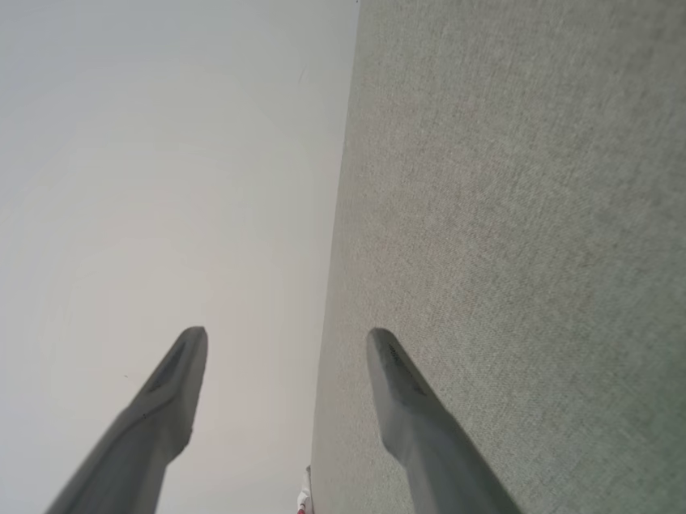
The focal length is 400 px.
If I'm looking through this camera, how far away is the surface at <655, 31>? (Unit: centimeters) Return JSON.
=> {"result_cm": 11.1}
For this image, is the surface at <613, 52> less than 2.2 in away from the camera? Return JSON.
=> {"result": false}
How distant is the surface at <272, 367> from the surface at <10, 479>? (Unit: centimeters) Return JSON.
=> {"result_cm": 64.9}
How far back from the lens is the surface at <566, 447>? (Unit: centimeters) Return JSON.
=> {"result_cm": 14.1}
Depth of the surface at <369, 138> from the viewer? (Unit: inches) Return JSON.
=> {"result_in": 11.4}
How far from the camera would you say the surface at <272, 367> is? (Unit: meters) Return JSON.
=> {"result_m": 0.772}
